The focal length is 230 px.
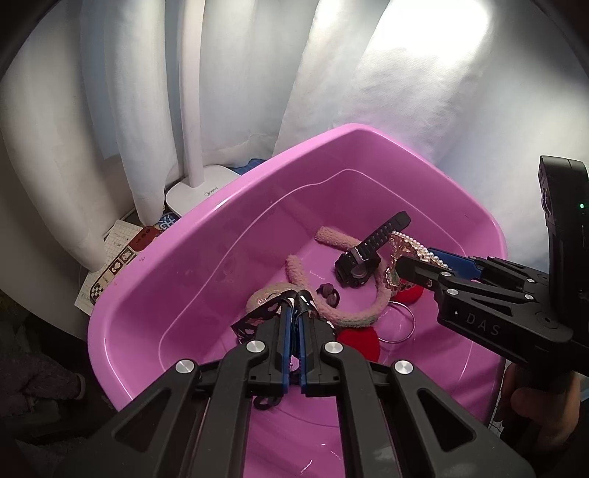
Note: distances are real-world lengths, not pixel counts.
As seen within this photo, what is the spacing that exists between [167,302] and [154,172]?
0.22 m

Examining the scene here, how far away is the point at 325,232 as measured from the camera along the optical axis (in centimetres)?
35.6

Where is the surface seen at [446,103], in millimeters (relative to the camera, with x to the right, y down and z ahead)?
(168, -158, 170)

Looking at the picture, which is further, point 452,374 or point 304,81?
point 304,81

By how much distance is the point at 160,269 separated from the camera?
0.11m

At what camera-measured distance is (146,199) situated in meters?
0.28

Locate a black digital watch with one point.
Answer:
[359, 264]

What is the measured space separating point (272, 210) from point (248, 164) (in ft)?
0.94

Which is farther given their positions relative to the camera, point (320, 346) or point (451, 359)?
point (451, 359)

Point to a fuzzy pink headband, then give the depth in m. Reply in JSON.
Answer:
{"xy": [353, 317], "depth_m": 0.265}

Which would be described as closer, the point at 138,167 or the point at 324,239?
the point at 138,167

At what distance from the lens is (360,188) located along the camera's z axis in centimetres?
30.9

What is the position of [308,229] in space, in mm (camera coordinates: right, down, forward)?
(20, -23, 322)

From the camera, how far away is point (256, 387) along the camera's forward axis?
65 millimetres

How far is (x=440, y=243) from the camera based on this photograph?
0.903ft

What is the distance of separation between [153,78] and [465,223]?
1.415ft

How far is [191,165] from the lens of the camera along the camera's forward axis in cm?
33.3

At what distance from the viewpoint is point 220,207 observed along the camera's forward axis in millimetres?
135

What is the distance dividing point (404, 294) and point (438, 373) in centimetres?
15.6
